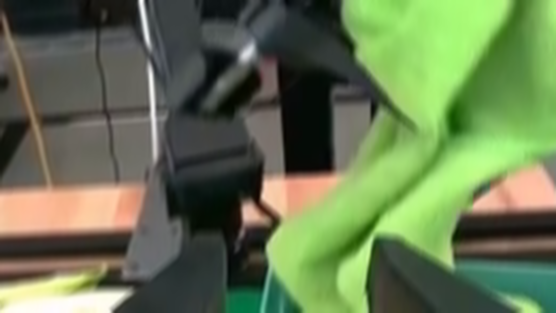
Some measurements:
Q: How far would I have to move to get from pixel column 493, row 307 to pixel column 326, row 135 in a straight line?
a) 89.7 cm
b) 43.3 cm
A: a
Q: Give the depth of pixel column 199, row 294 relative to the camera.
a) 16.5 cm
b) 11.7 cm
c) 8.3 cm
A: c
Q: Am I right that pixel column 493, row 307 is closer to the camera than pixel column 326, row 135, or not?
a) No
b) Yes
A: b
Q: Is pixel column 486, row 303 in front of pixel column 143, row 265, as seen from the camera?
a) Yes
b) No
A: a
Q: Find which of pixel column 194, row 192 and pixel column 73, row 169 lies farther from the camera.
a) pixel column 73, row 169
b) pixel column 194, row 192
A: a
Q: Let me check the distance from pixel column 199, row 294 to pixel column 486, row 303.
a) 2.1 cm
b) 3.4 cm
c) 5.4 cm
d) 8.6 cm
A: b
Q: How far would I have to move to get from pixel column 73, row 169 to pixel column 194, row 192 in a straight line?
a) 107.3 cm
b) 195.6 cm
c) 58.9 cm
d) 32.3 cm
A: b
